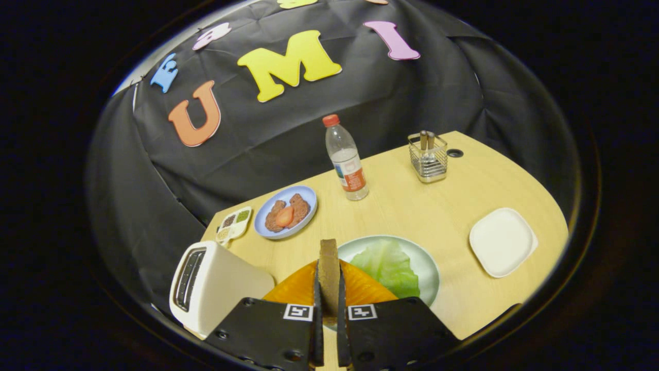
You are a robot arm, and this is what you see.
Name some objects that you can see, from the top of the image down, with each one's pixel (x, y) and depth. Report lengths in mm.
1. clear plastic bottle: [342, 150]; 333 mm
2. metal wire basket: [430, 165]; 357 mm
3. blue plate: [307, 193]; 497 mm
4. brown meat patty: [301, 208]; 443 mm
5. brown meat patty: [270, 221]; 434 mm
6. green lettuce leaf: [384, 260]; 223 mm
7. light green plate: [422, 264]; 203 mm

